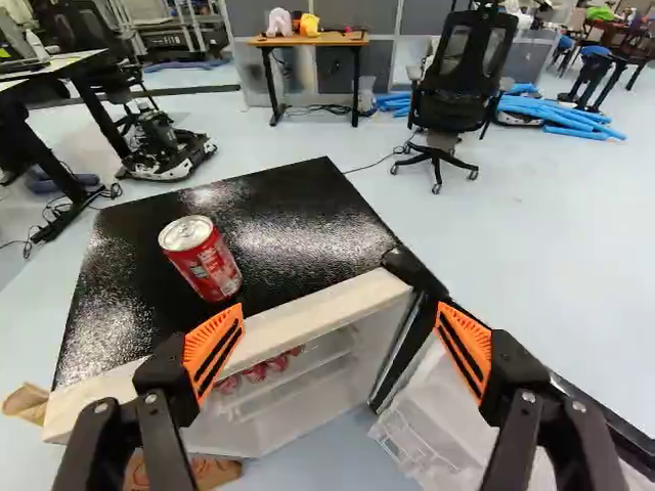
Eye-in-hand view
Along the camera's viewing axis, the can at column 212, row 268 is 0.28m out.
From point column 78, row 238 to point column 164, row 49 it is 4.34m.
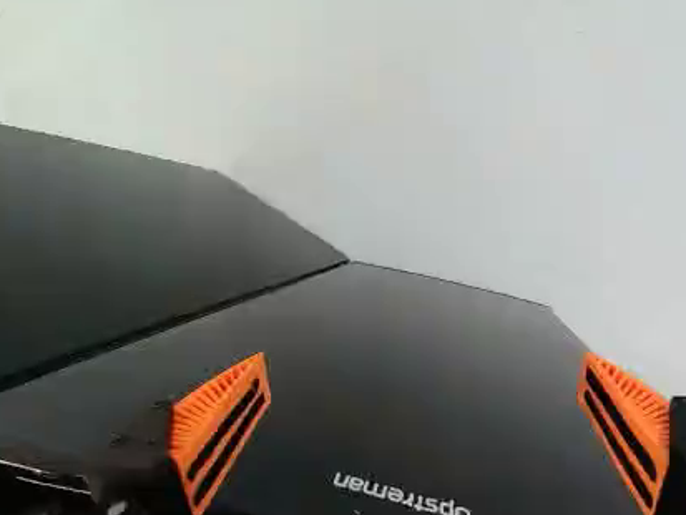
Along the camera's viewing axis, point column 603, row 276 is 0.79m out.
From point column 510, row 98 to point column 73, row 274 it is 0.81m.
